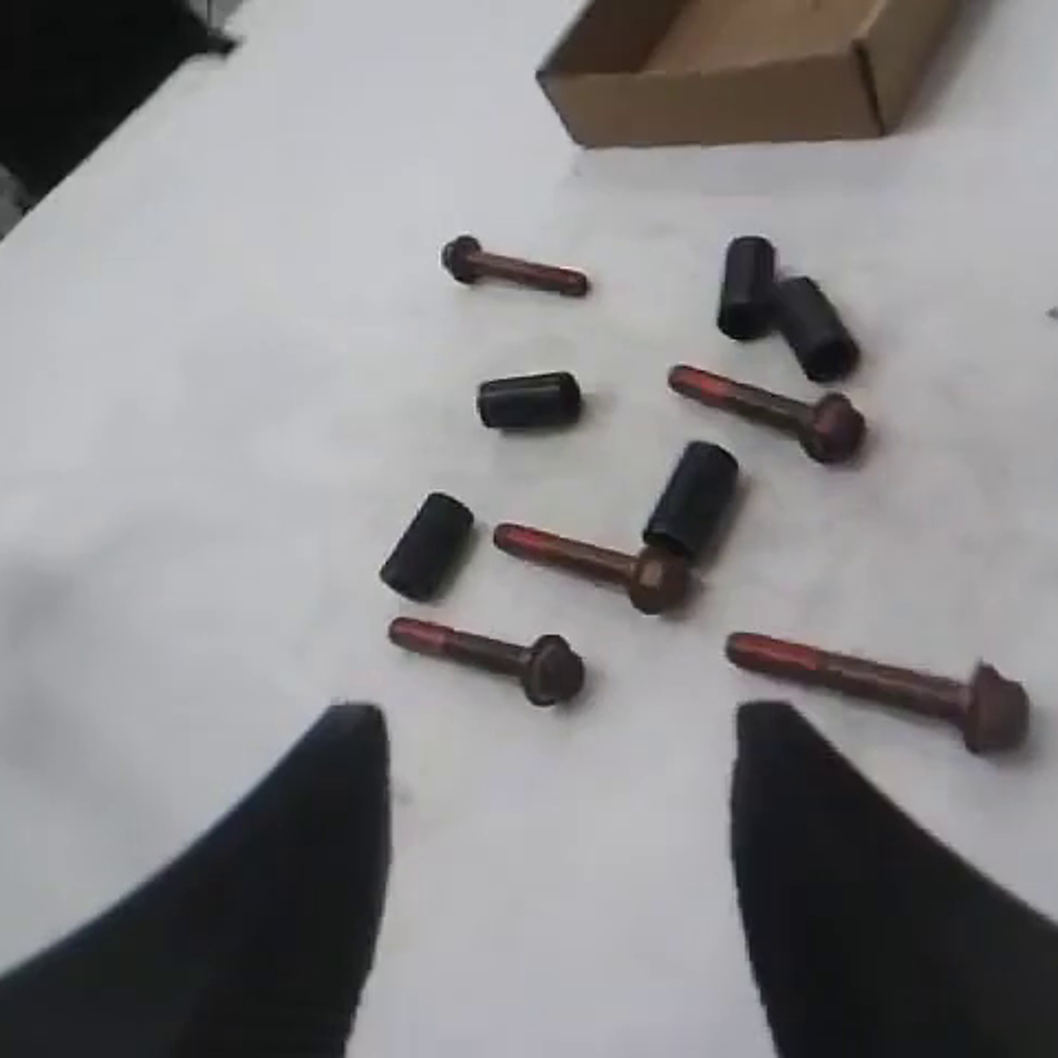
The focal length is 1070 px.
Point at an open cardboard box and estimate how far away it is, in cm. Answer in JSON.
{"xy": [748, 67], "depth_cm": 39.9}
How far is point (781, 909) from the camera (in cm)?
9.9
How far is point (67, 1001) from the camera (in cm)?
6.5
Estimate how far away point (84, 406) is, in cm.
54.4
